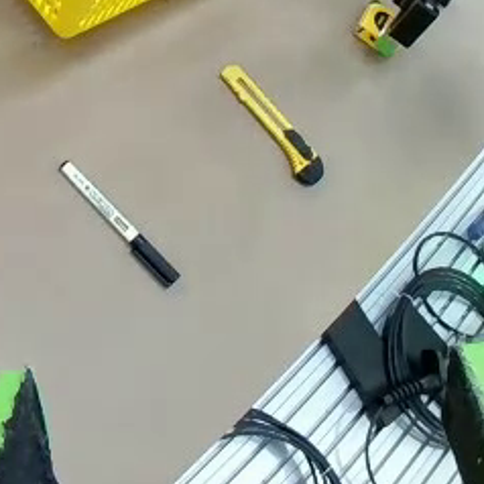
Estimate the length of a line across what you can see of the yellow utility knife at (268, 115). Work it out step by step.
Physical size ≈ 14.3 cm
Edge pixels: (232, 65), (316, 180)
Size in pixels = √((316 - 232)² + (180 - 65)²) = 142 px
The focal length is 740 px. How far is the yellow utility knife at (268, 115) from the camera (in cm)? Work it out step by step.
Depth = focal length · physical size / size in pixels = 740 · 14.3 / 142 = 74.5 cm
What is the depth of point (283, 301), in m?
0.644
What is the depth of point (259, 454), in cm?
71.6
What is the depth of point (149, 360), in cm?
57.2
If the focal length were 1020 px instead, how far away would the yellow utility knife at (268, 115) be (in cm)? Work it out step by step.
Depth = focal length · physical size / size in pixels = 1020 · 14.3 / 142 = 102.7 cm
